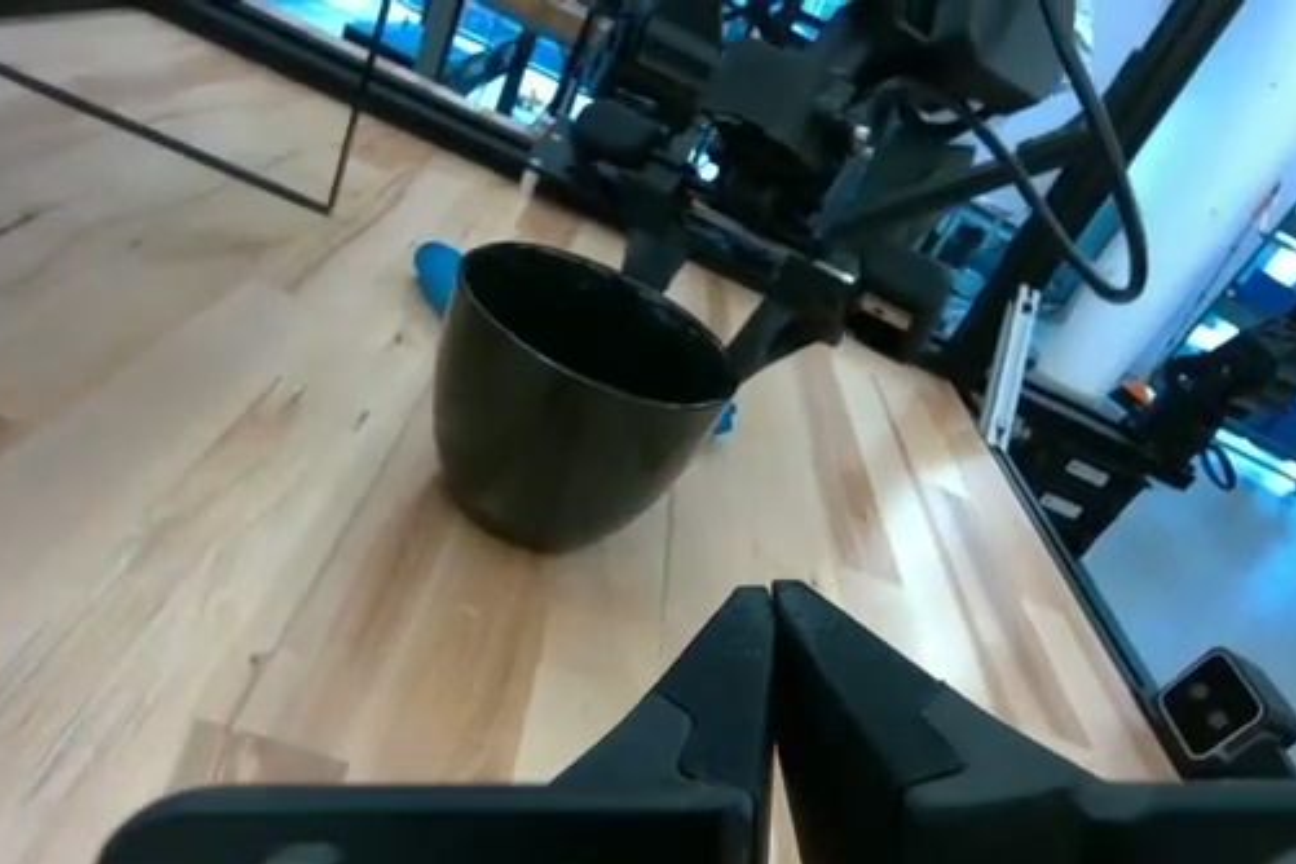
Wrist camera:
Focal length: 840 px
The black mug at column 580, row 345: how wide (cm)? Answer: A grasp on the black mug at column 580, row 345 requires a jaw opening of about 9.9 centimetres.
